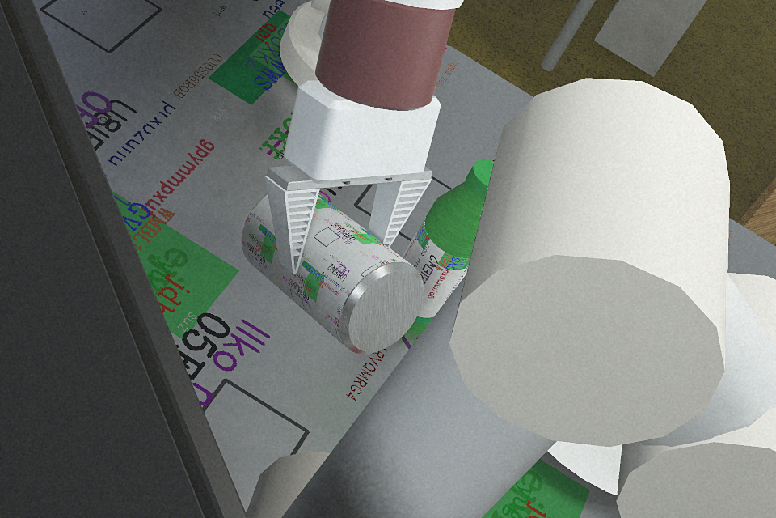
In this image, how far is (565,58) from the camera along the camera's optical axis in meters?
2.618

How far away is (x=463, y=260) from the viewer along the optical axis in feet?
3.223

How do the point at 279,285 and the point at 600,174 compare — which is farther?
the point at 279,285

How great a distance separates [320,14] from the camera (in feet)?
4.017

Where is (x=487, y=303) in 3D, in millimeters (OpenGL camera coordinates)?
(36, -16, -463)

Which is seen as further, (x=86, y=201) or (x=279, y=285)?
(x=279, y=285)

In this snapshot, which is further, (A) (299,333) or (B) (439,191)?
(B) (439,191)

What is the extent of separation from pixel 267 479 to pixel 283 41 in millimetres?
584

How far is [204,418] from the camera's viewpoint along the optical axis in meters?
0.360

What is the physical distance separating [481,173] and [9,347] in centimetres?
51.5

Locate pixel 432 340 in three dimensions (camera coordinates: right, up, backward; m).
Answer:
(0.019, -0.035, -0.546)

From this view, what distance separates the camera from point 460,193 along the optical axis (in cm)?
96.0

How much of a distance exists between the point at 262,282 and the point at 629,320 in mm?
600

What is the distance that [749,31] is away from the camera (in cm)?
298.9

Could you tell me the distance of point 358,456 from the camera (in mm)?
598

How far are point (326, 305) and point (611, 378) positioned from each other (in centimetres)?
33.6

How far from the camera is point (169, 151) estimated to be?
1.079 meters

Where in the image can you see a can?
(340, 277)
